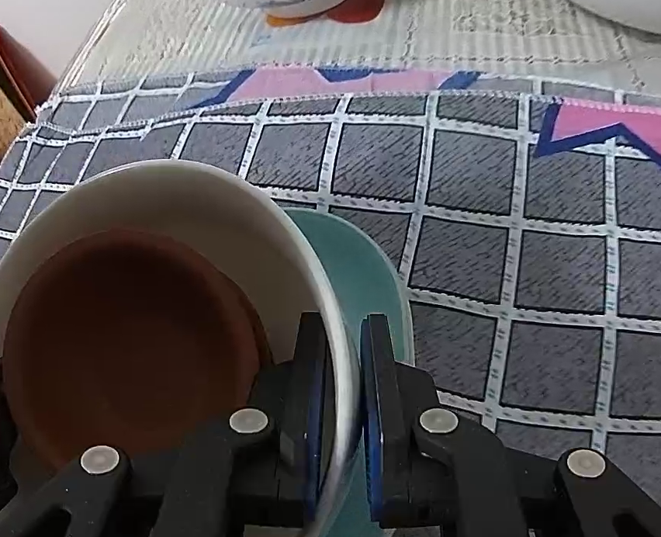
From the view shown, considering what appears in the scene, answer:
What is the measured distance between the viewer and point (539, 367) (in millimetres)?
163

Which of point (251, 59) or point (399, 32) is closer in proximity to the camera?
point (399, 32)

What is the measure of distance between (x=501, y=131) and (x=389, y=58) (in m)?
0.086

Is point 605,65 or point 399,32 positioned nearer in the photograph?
point 605,65

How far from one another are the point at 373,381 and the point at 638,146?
0.172 metres

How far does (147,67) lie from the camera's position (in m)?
0.306

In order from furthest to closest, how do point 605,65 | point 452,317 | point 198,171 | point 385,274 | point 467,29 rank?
point 467,29, point 605,65, point 452,317, point 385,274, point 198,171

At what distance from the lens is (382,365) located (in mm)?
95

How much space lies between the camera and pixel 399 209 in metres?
0.201

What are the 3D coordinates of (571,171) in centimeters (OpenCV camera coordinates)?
(10.4, -4.0, 18.4)

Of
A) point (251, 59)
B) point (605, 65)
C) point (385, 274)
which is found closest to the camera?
point (385, 274)

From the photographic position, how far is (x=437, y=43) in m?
0.239

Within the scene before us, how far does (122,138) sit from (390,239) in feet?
0.595

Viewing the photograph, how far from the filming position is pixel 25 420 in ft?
0.327

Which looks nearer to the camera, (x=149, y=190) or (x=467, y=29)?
(x=149, y=190)

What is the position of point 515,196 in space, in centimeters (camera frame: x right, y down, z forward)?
(7.8, -2.9, 18.9)

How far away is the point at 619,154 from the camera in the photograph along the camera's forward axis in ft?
0.588

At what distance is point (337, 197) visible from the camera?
0.674 feet

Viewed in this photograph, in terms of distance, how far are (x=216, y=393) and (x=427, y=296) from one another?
98mm

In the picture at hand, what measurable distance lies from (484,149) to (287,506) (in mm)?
169

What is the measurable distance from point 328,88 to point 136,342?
0.545 ft

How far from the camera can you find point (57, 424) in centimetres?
10.5

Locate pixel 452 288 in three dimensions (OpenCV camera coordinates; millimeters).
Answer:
(48, 8, 183)
